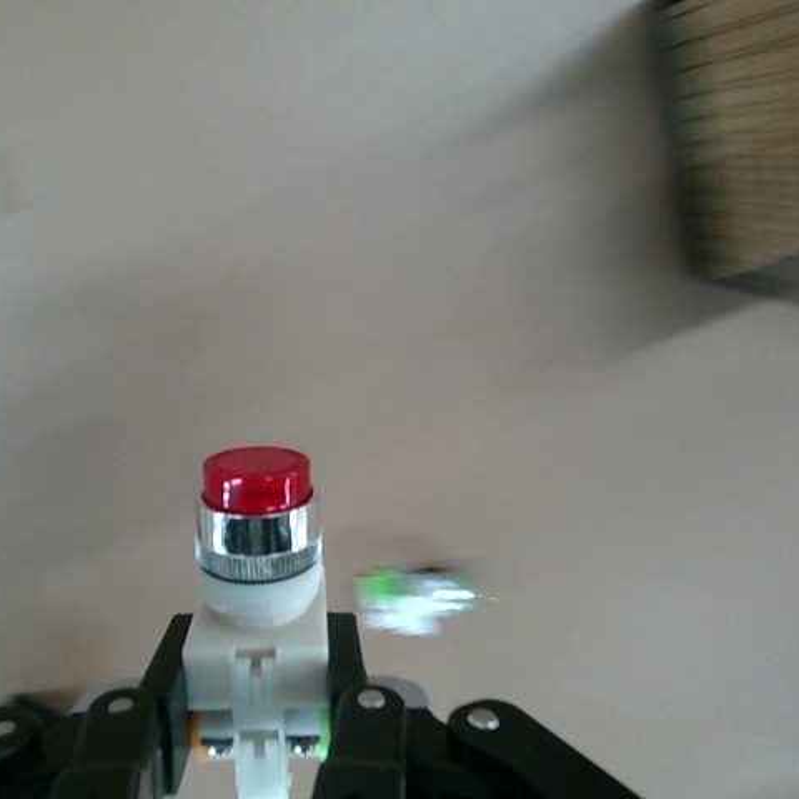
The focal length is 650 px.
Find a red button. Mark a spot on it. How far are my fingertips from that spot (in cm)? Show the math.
Where the fingertips would meet: at (264, 650), depth ≈ 16.4 cm
Red button: at (250, 481), depth ≈ 14.5 cm
Ahead = object depth - fingertip depth = 14.5 - 16.4 = -1.9 cm
Right of the fingertips ≈ -0.2 cm
Down from the fingertips ≈ -4.5 cm
Total distance = √(ahead² + right² + down²) = √((-1.9)² + (-0.2)² + (-4.5)²) = 4.9 cm
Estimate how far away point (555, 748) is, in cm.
10.1
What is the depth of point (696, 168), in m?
0.364
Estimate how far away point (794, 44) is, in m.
0.322
